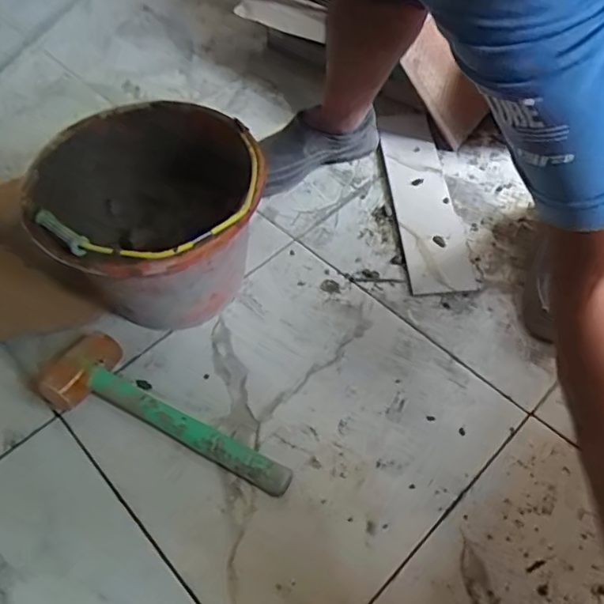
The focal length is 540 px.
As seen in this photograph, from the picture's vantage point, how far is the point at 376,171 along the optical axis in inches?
35.17

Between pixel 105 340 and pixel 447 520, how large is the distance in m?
0.454

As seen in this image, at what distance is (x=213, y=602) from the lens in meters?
0.534

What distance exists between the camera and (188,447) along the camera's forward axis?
0.620 metres

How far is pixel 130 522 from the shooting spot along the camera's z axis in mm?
580

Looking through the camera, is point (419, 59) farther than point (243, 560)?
Yes

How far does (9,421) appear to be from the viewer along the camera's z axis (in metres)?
0.661

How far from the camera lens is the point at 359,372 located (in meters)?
0.673

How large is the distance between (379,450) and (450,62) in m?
0.642

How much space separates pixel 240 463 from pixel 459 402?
26.9cm

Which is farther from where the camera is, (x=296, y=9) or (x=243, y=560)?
(x=296, y=9)

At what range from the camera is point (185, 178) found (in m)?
0.759

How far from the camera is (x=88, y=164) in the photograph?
0.659 metres

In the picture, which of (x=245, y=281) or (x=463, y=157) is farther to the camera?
(x=463, y=157)

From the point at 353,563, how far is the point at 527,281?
432 millimetres

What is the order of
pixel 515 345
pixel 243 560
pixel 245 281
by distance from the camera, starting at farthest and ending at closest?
1. pixel 245 281
2. pixel 515 345
3. pixel 243 560

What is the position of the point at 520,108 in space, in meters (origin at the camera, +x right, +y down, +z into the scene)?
(0.110, -0.097, 0.270)

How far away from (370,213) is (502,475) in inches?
16.74

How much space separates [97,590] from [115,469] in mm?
121

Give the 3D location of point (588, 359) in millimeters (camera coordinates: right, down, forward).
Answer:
(177, 35, 331)

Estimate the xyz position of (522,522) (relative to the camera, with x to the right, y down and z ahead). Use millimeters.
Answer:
(232, 231, 563)

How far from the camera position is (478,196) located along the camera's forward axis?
0.847m

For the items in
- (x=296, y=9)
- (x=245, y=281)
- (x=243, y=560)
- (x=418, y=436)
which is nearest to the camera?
(x=243, y=560)
